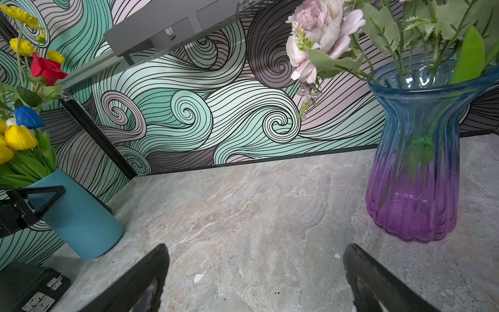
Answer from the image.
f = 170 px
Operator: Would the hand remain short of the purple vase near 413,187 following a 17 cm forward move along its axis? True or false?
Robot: False
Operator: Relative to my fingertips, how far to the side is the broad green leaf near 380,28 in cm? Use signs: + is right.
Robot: 14.4
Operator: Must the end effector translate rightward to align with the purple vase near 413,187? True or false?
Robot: True
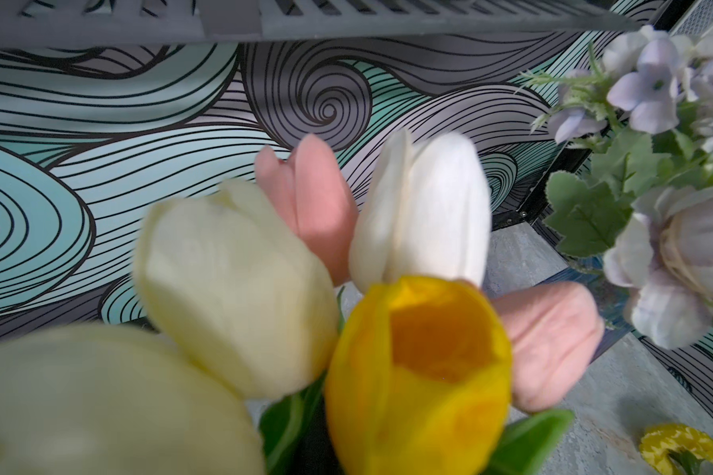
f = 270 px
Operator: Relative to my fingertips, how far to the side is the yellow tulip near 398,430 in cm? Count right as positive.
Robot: 0.8
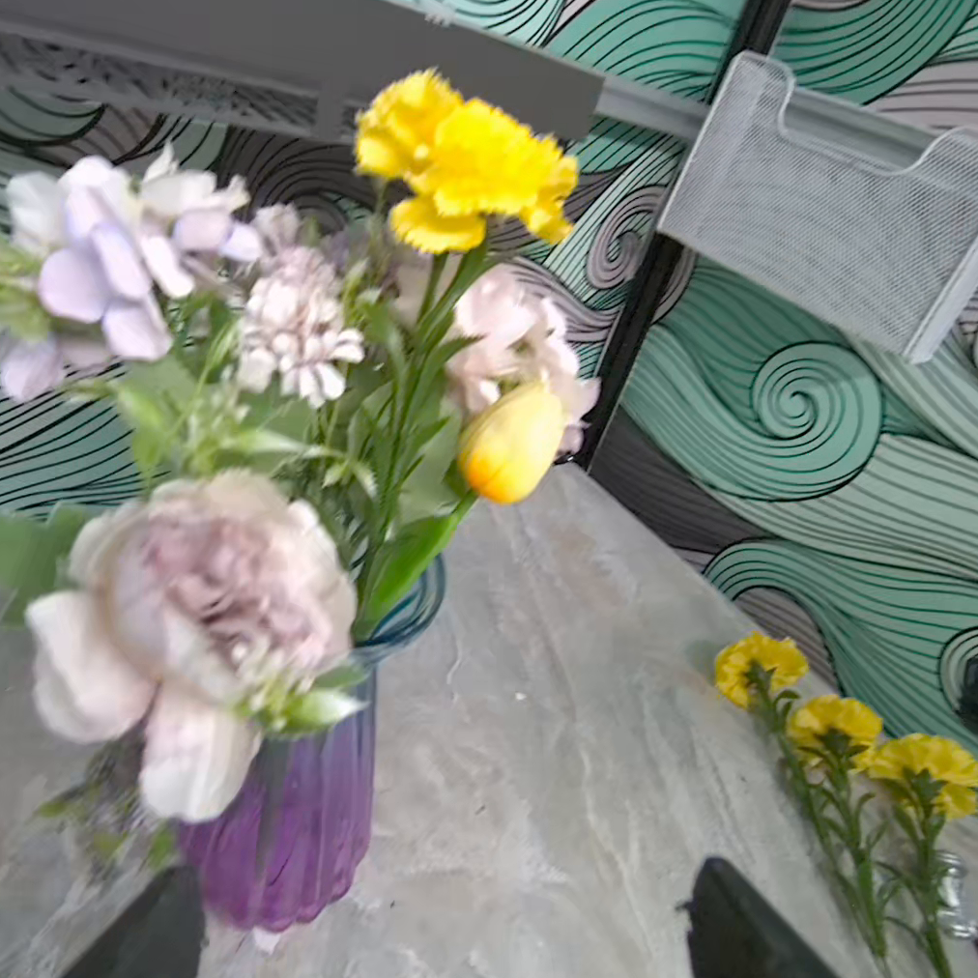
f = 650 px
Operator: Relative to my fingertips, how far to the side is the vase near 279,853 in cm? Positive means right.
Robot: -8.1
